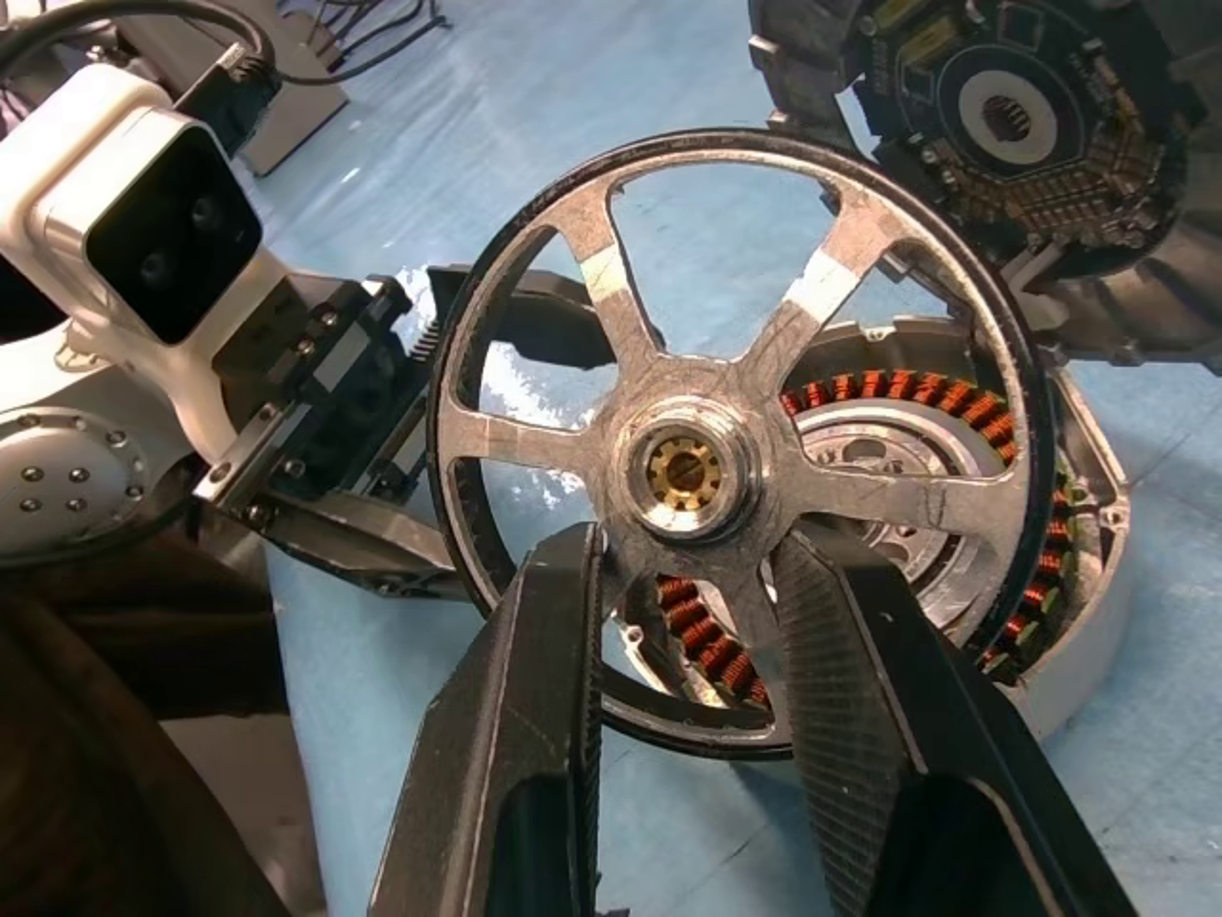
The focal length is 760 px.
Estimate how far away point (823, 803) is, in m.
0.078
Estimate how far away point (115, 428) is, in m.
0.201
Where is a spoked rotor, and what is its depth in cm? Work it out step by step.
Pixel: (694, 467)
Endpoints: (462, 572), (1006, 294)
Size in the image = √((1006 - 462)² + (572 - 294)²) = 611 px
True size ≈ 8.2 cm
Distance from the camera = focal length · true size / size in the image = 760 · 8.2 / 611 = 10.2 cm
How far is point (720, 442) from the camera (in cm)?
9.1
